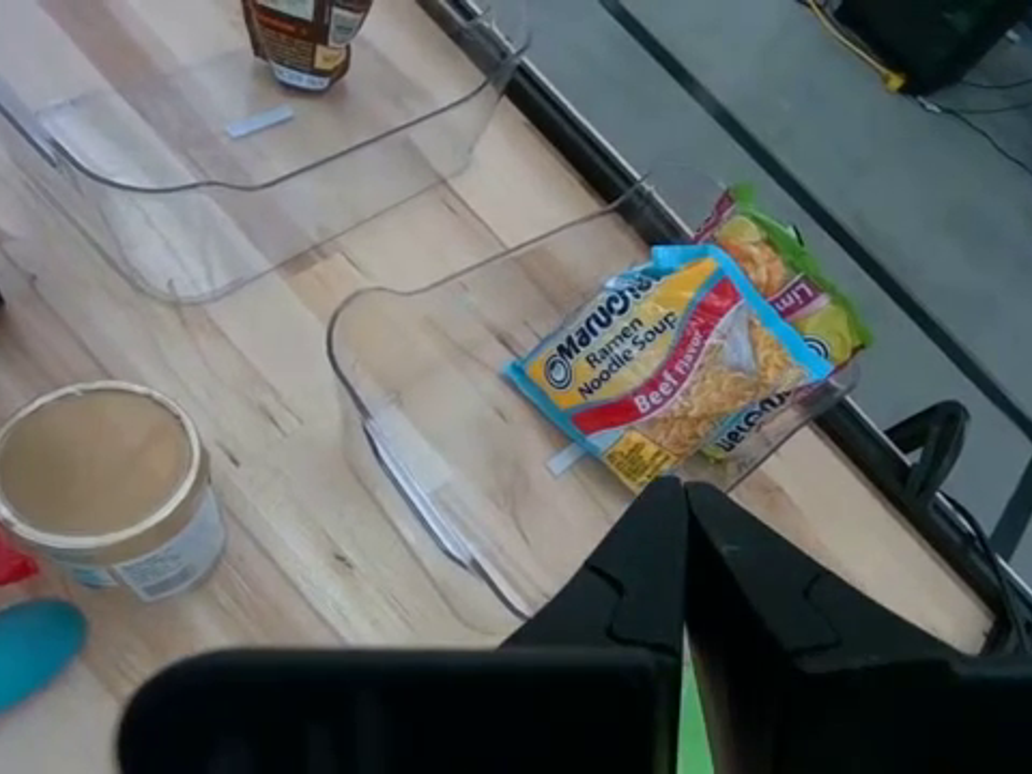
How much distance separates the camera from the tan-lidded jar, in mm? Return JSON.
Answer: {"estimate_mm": 228}
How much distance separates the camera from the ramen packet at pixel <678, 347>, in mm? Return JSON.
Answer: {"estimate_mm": 368}
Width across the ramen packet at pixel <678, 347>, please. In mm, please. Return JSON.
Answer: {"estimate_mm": 131}
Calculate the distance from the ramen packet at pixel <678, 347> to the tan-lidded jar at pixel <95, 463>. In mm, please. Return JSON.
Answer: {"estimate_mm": 251}
